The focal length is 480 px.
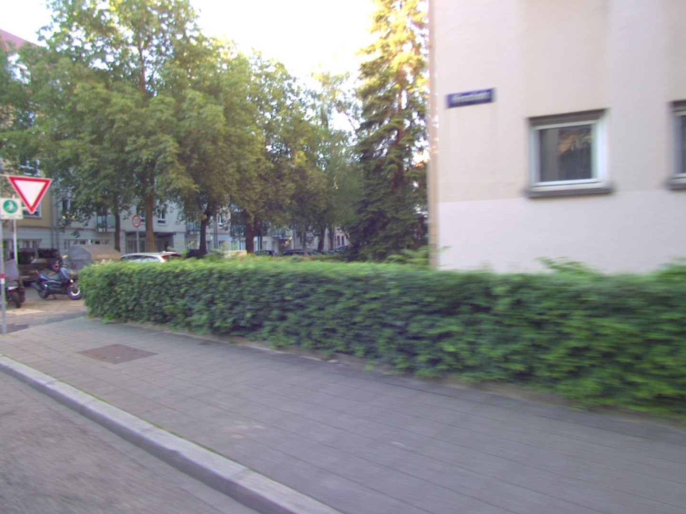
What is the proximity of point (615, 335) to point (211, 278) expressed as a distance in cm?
531

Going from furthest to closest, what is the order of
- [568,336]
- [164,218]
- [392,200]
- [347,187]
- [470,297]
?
[164,218] > [347,187] > [392,200] > [470,297] > [568,336]

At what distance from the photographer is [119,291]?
29.8 ft

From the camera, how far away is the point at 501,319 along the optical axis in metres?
4.71

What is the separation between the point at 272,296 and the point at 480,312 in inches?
109

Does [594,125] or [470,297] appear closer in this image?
[470,297]

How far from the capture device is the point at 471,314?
4.96 metres

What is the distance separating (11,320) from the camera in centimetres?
1053

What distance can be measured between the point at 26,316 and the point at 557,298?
38.6 feet

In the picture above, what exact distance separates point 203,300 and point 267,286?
1580mm

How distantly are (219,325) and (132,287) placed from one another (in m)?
2.72

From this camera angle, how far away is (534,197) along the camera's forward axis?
6.73 m

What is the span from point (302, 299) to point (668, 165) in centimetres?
484

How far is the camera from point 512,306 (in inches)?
179

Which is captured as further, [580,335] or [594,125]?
[594,125]

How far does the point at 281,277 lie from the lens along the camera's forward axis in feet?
21.1

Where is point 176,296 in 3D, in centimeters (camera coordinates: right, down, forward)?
(-284, 66, 791)

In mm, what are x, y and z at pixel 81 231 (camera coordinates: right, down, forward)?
(-19961, -1948, 34711)

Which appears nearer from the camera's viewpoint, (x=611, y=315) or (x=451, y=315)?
(x=611, y=315)

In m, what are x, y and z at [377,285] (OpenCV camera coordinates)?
(0.38, 0.31, 5.44)

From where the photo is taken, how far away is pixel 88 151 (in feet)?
53.2

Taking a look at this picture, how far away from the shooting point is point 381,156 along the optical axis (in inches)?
1041

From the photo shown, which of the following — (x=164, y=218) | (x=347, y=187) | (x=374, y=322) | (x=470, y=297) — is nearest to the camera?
(x=470, y=297)
